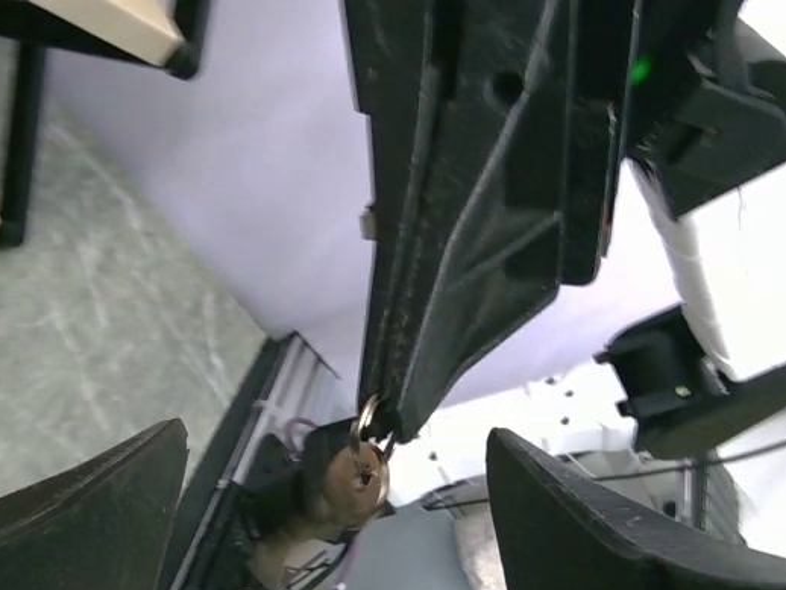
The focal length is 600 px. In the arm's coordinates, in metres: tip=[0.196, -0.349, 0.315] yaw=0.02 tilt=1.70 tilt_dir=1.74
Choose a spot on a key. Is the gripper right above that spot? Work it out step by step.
Key: pixel (363, 473)
Where the gripper would land: (334, 438)
Gap right in the image ≈ -0.001 m
Gap up in the image ≈ -0.018 m
Image right, in the arm's axes = (cos(yaw), sin(yaw)) = (cos(0.02), sin(0.02)) = (1.000, 0.020)
Image up, in the arm's axes = (-sin(yaw), cos(yaw)) = (-0.020, 1.000)
Move = gap right × image right + gap up × image up = -0.001 × (1.000, 0.020) + (-0.018) × (-0.020, 1.000) = (-0.001, -0.018) m
Goal = tip + move = (0.196, -0.349) + (-0.001, -0.018) = (0.195, -0.367) m
Length of the move = √((-0.001)² + (-0.018)²) = 0.018 m
Lined up (within 0.02 m)? 0.018 < 0.02, so yes
